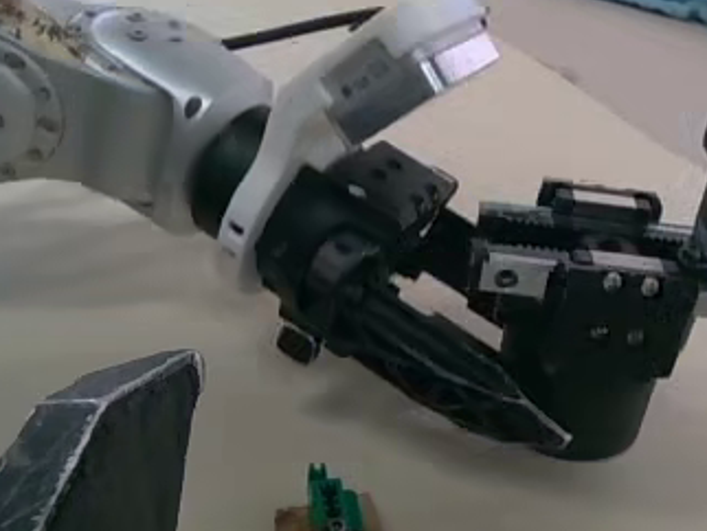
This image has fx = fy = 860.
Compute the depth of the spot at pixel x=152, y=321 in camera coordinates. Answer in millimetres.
298 mm
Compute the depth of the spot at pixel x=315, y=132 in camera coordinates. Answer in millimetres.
242 mm
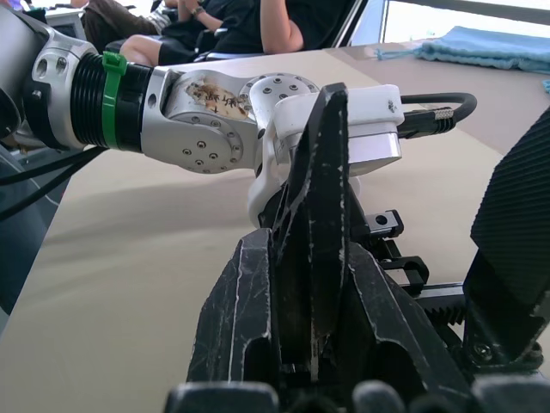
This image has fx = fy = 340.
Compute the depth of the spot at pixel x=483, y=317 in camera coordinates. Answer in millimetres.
83 mm
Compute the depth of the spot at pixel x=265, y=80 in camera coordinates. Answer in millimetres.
220 mm
